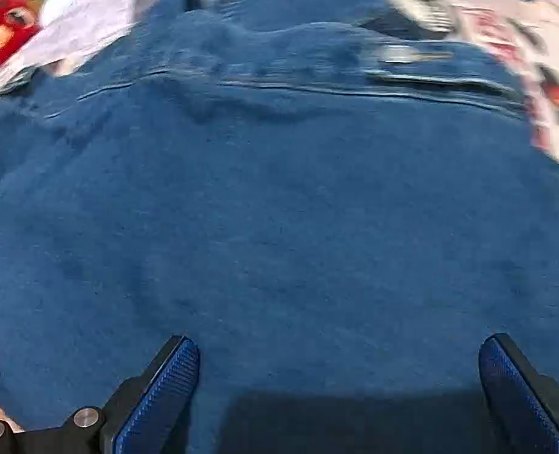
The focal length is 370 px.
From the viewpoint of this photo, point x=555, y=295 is 108 mm away.
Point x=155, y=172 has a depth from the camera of 161 mm.
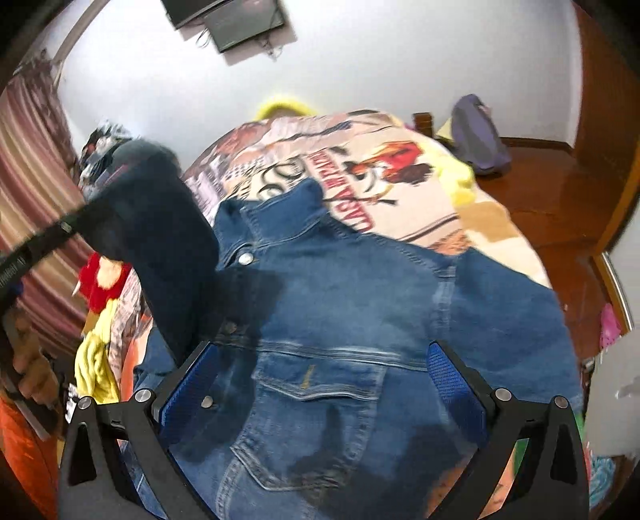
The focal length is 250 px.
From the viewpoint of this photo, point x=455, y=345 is 191 mm away.
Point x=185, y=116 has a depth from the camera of 1196 mm.
